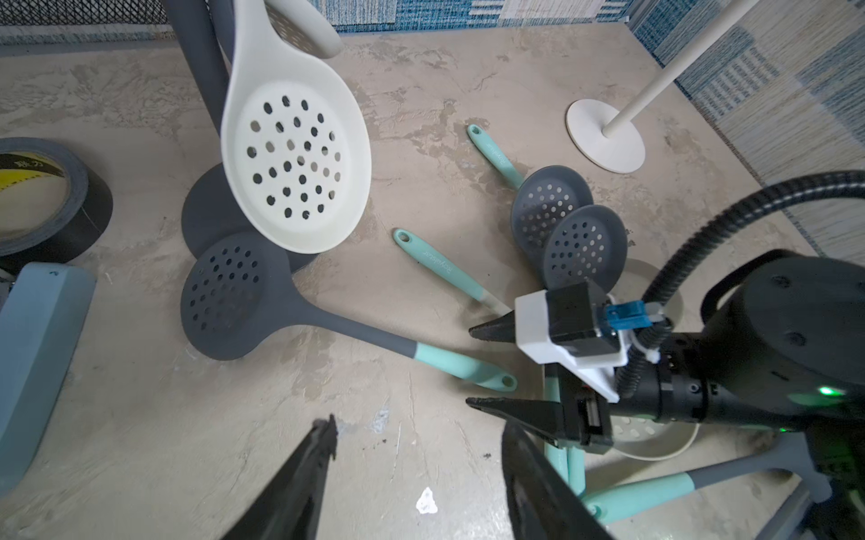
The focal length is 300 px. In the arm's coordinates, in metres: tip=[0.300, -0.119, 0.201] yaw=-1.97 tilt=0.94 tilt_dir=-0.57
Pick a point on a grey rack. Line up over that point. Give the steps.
Grey rack: pixel (194, 61)
Going straight down, the gripper lands at: (372, 424)
Offset right in the picture ≈ -0.119 m
Offset up in the picture ≈ 0.169 m
Picture right, in the arm's axes = (cos(yaw), sin(yaw)) = (cos(-1.97), sin(-1.97)) = (-0.389, -0.921)
Picture up, in the arm's axes = (-sin(yaw), cos(yaw)) = (0.921, -0.389)
Move = offset right · picture right + offset up · picture up = -0.119 · (-0.389, -0.921) + 0.169 · (0.921, -0.389) = (0.202, 0.044) m
New position = tip + move = (0.300, -0.119) + (0.202, 0.044) = (0.502, -0.075) m
Length of the move = √(0.202² + 0.044²) = 0.207 m
Lined up to begin with (within 0.02 m)? 0.207 ≥ 0.02, so no
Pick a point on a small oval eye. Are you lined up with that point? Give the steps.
Small oval eye: pixel (507, 383)
Going straight down, the gripper lands at: (372, 424)
Offset right in the picture ≈ 0.127 m
Offset up in the picture ≈ 0.031 m
Picture right, in the arm's axes = (cos(yaw), sin(yaw)) = (cos(-1.97), sin(-1.97)) = (-0.389, -0.921)
Picture up, in the arm's axes = (-sin(yaw), cos(yaw)) = (0.921, -0.389)
Move = offset right · picture right + offset up · picture up = 0.127 · (-0.389, -0.921) + 0.031 · (0.921, -0.389) = (-0.021, -0.129) m
New position = tip + move = (0.300, -0.119) + (-0.021, -0.129) = (0.279, -0.248) m
Length of the move = √((-0.021)² + (-0.129)²) = 0.131 m
Lined up (within 0.02 m)? 0.131 ≥ 0.02, so no
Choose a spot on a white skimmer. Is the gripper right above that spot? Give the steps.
White skimmer: pixel (294, 172)
Going straight down, the gripper lands at: (372, 424)
Offset right in the picture ≈ -0.064 m
Offset up in the picture ≈ 0.125 m
Picture right, in the arm's axes = (cos(yaw), sin(yaw)) = (cos(-1.97), sin(-1.97)) = (-0.389, -0.921)
Picture up, in the arm's axes = (-sin(yaw), cos(yaw)) = (0.921, -0.389)
Move = offset right · picture right + offset up · picture up = -0.064 · (-0.389, -0.921) + 0.125 · (0.921, -0.389) = (0.140, 0.010) m
New position = tip + move = (0.300, -0.119) + (0.140, 0.010) = (0.440, -0.109) m
Length of the move = √(0.140² + 0.010²) = 0.140 m
Lined up (within 0.02 m)? 0.140 ≥ 0.02, so no
